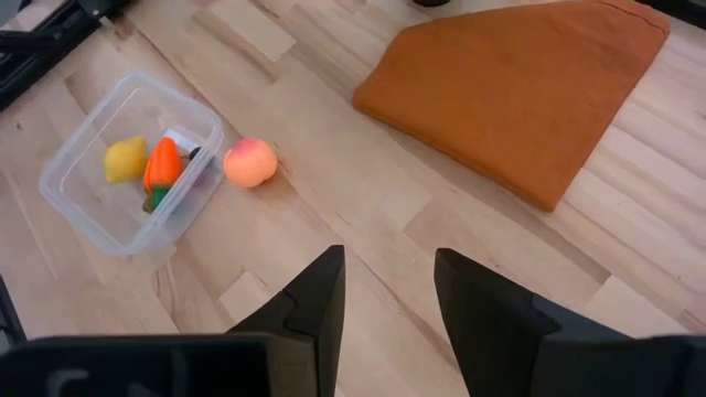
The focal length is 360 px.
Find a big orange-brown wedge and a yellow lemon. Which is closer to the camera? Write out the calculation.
Big orange-brown wedge: at (519, 88), depth ~ 36.2 cm
Yellow lemon: at (125, 157), depth ~ 40.6 cm
Comparison: 36.2 < 40.6
Closer to the camera: big orange-brown wedge
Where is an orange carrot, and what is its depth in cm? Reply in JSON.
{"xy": [161, 164], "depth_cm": 38.5}
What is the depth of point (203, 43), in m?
0.50
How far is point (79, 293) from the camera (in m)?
0.41
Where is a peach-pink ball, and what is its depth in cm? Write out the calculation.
Position in the image: (250, 161)
Opposite edges: (229, 181), (270, 146)
Size in the image = sqrt((270 - 229)**2 + (181 - 146)**2) = 54 px
Actual size ~ 5.5 cm
Distance = focal length * actual size / size in the image = 360 * 5.5 / 54 = 36.7 cm
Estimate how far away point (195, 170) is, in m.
0.35
